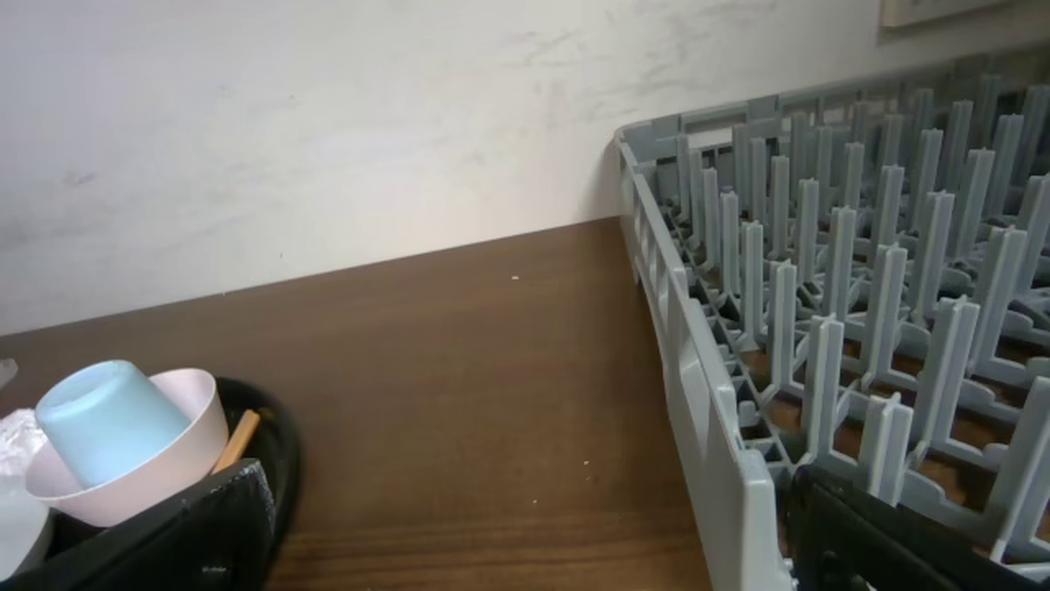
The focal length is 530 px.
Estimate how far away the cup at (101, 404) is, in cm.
34.1
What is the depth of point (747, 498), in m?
0.172
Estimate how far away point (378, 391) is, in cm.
42.0
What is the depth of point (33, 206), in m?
0.626
